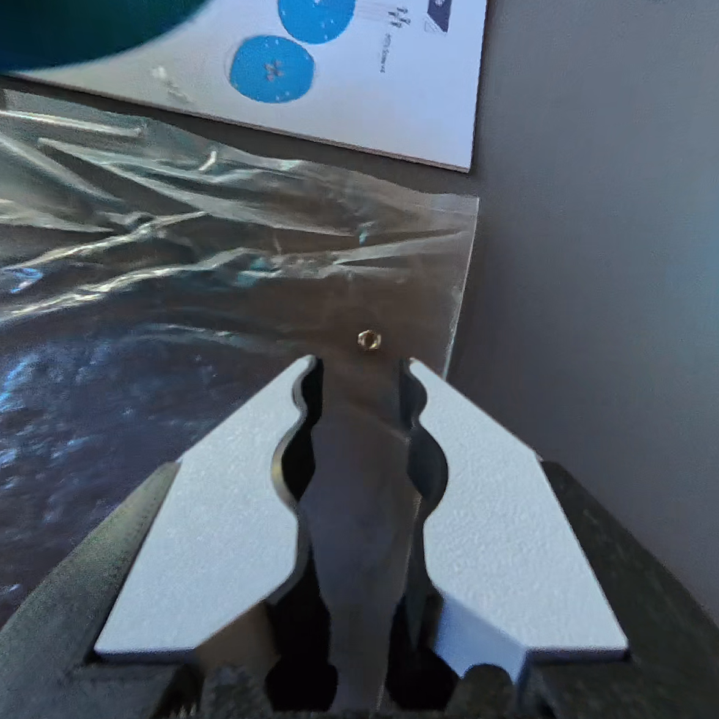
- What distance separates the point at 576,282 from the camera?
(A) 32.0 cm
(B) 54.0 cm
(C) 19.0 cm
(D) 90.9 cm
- C
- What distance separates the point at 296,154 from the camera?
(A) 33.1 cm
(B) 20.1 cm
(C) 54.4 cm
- B
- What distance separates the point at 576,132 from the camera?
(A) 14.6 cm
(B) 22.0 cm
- B
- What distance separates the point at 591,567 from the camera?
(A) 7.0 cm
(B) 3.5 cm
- A
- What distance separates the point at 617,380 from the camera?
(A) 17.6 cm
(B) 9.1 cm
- A
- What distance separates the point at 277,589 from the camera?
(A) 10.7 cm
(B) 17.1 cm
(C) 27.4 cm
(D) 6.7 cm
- D
